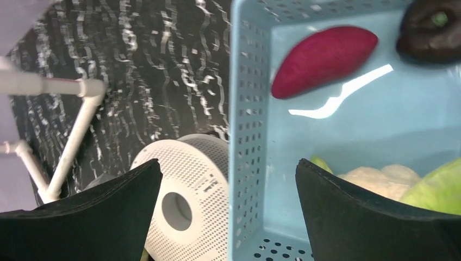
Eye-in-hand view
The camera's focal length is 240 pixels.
the long purple-red toy vegetable at <323, 60> measured width: 2.0 inches
the long purple-red toy vegetable at <323, 60> range from camera: 8.7 inches
